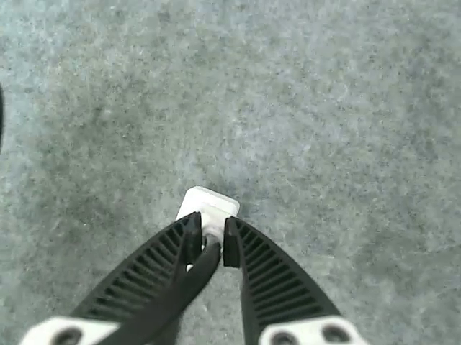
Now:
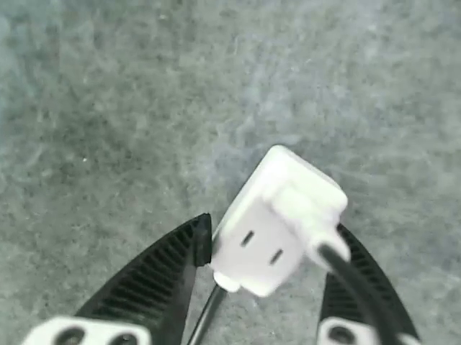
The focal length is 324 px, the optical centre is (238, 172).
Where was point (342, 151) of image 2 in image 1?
[237, 189]
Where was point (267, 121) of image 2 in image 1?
[190, 180]
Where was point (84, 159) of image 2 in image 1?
[85, 224]
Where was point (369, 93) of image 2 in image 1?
[244, 154]
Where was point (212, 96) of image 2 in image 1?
[156, 172]
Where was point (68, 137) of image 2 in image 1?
[75, 212]
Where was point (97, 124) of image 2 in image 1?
[92, 201]
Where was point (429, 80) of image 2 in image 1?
[275, 140]
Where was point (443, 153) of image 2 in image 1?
[298, 179]
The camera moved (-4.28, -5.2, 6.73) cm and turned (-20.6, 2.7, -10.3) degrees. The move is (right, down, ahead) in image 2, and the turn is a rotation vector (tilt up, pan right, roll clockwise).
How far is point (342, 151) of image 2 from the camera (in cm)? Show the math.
Match in image 1: (237, 189)
Lens distortion: small
Corrected for the turn = (237, 189) rotated by (20.6, -2.7, 10.3) degrees = (229, 68)
Disparity in x = 229 - 342 = -113 px
Pixels from centre = 229 - 238 = -9 px
Depth = (focal length * move right - pixels from centre * move ahead) / disparity = (324 * (-4.28) - (-9) * 6.73) / (-113) = (-1386.72 - (-60.57)) / (-113) = -1326.15 / (-113) = 11.7 cm
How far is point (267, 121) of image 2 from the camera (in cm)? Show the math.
Match in image 1: (190, 180)
Lens distortion: small
Corrected for the turn = (190, 180) rotated by (20.6, -2.7, 10.3) degrees = (181, 48)
Disparity in x = 181 - 267 = -86 px
Pixels from centre = 181 - 238 = -57 px
Depth = (focal length * move right - pixels from centre * move ahead) / disparity = (324 * (-4.28) - (-57) * 6.73) / (-86) = (-1386.72 - (-383.61)) / (-86) = -1003.11 / (-86) = 11.7 cm
